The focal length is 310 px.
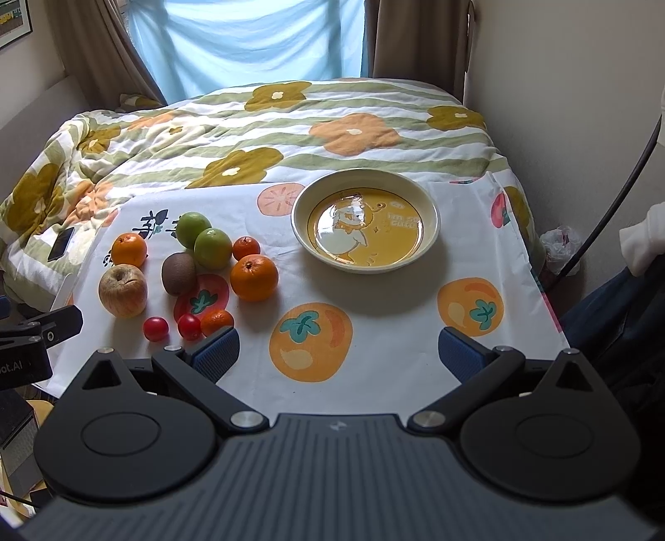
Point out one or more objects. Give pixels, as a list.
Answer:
- dark cable (619, 199)

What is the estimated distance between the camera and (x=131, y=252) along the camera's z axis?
14.93 inches

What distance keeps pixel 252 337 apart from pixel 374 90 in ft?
3.790

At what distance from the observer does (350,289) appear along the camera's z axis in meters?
0.373

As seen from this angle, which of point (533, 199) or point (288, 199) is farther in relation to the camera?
point (533, 199)

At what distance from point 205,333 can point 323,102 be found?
1049mm

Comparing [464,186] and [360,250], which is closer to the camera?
[360,250]

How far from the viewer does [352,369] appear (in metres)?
0.310

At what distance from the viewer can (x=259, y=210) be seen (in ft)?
1.541

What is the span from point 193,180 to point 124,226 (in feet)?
1.393

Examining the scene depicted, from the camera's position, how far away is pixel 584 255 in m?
0.678

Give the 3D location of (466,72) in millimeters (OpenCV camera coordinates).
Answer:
(650, -920, 1250)

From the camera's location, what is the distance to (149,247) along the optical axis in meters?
0.431

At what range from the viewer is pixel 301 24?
4.146 ft

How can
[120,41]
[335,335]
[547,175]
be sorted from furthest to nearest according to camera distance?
[120,41] > [547,175] > [335,335]

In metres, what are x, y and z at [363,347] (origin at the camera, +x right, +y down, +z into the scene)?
(0.030, 0.098, 0.326)

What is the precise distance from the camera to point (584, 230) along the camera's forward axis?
68.2cm

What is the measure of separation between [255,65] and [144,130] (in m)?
0.727
